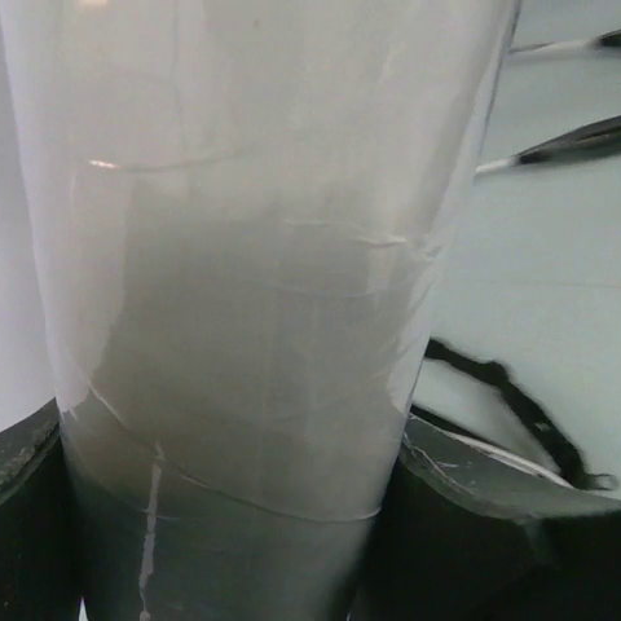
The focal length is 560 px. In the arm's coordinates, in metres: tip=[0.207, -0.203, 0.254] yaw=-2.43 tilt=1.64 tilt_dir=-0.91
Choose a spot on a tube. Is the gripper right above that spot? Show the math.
Tube: at (252, 130)
Where the gripper would land: (512, 606)
Gap right in the image: about 0.058 m (measured parallel to the ground, though from here the point appears left of the landing spot)
Gap up in the image: about -0.040 m (measured parallel to the ground, though from here the point appears above the landing spot)
Image right, in the arm's axes = (cos(yaw), sin(yaw)) = (cos(-2.43), sin(-2.43)) = (-0.757, -0.653)
Image up, in the arm's axes = (-sin(yaw), cos(yaw)) = (0.653, -0.757)
Move = gap right * image right + gap up * image up = 0.058 * (-0.757, -0.653) + (-0.040) * (0.653, -0.757) = (-0.070, -0.008) m
Goal = tip + move = (0.207, -0.203) + (-0.070, -0.008) = (0.137, -0.211) m
Length of the move = sqrt((-0.070)^2 + (-0.008)^2) = 0.070 m
Lined up (within 0.02 m)? 0.070 >= 0.02, so no
